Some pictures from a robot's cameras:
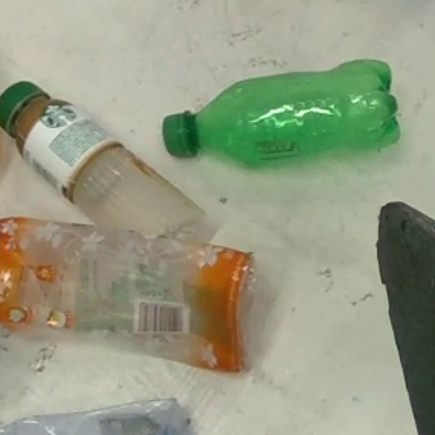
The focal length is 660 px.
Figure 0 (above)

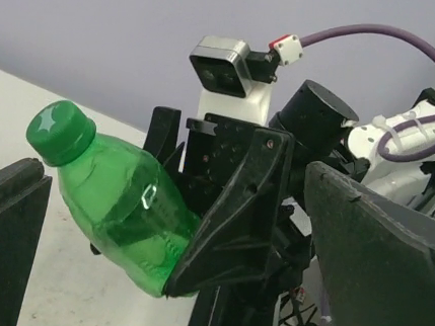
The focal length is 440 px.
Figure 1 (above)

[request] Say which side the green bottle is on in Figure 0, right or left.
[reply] right
